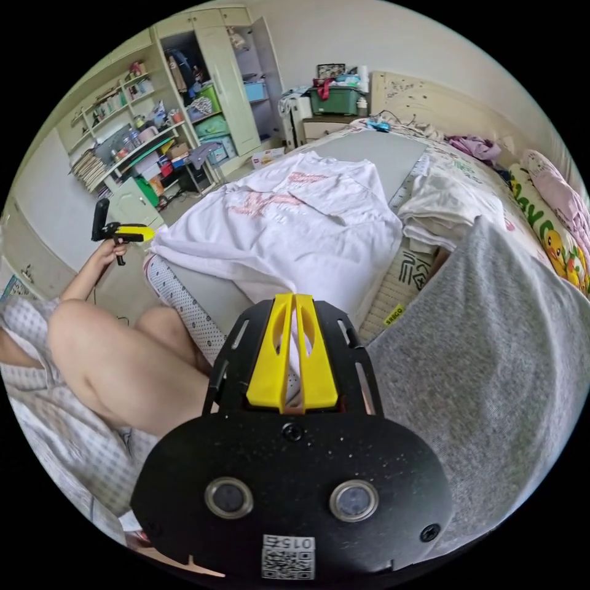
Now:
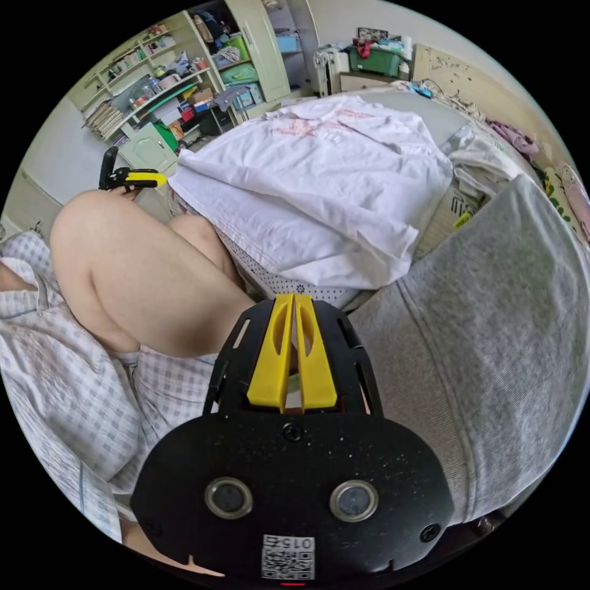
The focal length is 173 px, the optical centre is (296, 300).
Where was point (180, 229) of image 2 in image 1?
[153, 327]
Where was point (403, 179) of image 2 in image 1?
[345, 260]
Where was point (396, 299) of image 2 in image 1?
hidden
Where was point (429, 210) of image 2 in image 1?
[373, 290]
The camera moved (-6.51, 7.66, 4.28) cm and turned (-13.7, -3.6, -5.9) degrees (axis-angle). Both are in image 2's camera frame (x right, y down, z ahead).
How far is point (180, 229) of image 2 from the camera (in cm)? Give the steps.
Match in image 1: (153, 327)
Lens distortion: too large to triangulate
Depth ≈ 24.6 cm
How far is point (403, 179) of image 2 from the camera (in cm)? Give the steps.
Match in image 1: (345, 260)
Lens distortion: too large to triangulate
Depth ≈ 20.1 cm
